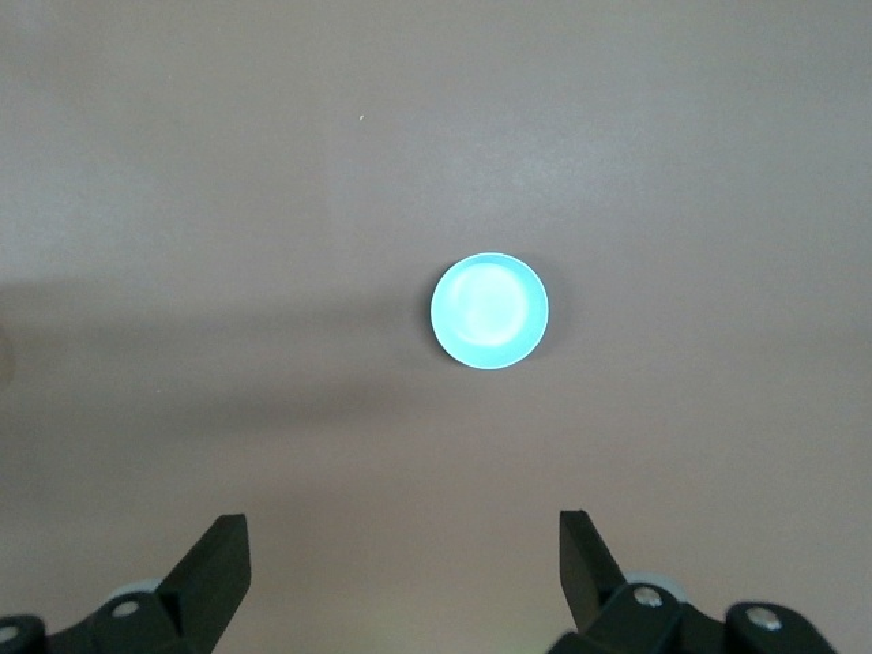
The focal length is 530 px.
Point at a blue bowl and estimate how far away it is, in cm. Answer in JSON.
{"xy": [491, 311], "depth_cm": 57.0}
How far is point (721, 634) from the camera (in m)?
0.098
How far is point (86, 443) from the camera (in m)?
0.608
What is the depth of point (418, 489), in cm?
61.6
